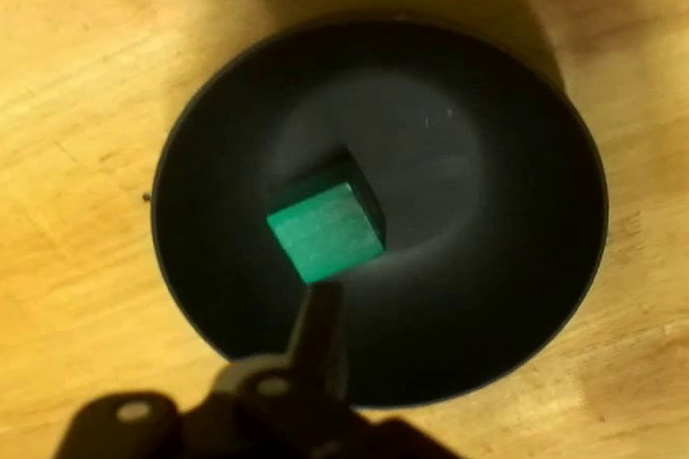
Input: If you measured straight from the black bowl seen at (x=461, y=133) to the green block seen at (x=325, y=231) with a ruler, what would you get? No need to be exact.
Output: roughly 8 cm
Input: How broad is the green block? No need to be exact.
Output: roughly 4 cm
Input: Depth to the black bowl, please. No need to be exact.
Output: roughly 34 cm
